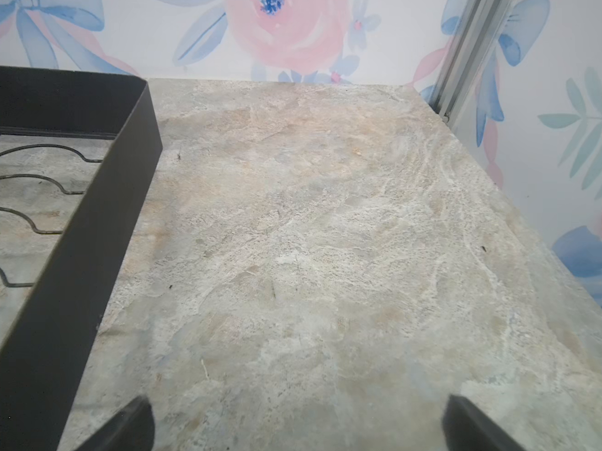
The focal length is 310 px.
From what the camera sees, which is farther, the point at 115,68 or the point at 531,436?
the point at 115,68

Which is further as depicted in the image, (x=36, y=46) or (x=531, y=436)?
(x=36, y=46)

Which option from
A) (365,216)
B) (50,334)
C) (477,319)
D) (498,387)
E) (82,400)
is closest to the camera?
(50,334)

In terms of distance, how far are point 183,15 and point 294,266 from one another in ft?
1.030

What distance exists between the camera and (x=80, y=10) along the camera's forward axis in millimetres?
340

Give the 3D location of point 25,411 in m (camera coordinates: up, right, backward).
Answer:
(-0.065, -0.101, -0.109)

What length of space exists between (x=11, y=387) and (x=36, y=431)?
3.1cm

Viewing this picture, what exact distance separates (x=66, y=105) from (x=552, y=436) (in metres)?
0.376

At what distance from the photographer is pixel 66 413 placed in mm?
142

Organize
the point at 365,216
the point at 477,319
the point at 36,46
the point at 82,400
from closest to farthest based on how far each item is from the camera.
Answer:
the point at 82,400
the point at 477,319
the point at 365,216
the point at 36,46

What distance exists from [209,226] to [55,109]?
14.5 centimetres

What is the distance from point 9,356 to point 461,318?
0.230 meters

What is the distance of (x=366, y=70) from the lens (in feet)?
1.402

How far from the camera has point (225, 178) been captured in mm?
274

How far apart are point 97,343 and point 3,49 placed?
0.376 m

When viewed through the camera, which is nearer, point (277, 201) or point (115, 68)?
point (277, 201)

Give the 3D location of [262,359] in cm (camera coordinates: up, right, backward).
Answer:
(-7.3, -2.2, -17.3)

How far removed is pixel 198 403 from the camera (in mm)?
154

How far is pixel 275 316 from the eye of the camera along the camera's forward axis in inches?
7.52

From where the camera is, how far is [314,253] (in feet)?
0.747

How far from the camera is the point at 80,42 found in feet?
1.173

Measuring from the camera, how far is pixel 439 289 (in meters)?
0.217

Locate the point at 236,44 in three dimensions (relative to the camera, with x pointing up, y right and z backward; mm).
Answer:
(207, -79, -383)
